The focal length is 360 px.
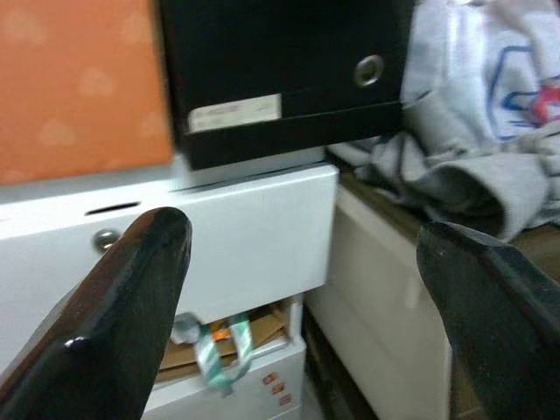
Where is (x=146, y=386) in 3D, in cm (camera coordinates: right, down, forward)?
(-2.8, 3.6, 7.2)

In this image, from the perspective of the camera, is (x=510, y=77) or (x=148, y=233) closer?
(x=148, y=233)

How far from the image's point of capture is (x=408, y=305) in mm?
289

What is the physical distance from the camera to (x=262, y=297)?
0.38 metres

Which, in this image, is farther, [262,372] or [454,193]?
[262,372]

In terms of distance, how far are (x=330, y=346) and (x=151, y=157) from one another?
1.155 feet

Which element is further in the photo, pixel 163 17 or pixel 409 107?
pixel 409 107

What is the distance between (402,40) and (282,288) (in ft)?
0.86

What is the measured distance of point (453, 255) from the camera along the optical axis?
84 millimetres

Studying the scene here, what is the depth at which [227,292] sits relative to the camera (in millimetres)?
356

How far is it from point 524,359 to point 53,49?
274 mm

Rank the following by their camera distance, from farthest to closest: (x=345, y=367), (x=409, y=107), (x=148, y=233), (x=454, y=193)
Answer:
(x=345, y=367) → (x=409, y=107) → (x=454, y=193) → (x=148, y=233)

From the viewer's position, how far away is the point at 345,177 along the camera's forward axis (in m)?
0.35

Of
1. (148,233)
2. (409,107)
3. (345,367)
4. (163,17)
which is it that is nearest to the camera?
(148,233)

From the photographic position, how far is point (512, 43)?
34.9cm

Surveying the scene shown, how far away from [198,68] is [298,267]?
22.4 cm

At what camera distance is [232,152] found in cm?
27.5

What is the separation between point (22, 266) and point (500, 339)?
1.012 feet

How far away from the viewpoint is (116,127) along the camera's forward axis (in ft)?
0.84

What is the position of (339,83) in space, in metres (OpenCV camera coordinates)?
(0.045, -0.100, 0.278)

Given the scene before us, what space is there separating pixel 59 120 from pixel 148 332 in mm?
227

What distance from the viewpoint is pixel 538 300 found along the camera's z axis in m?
0.06

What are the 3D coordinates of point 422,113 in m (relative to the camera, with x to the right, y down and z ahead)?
(0.125, -0.087, 0.316)
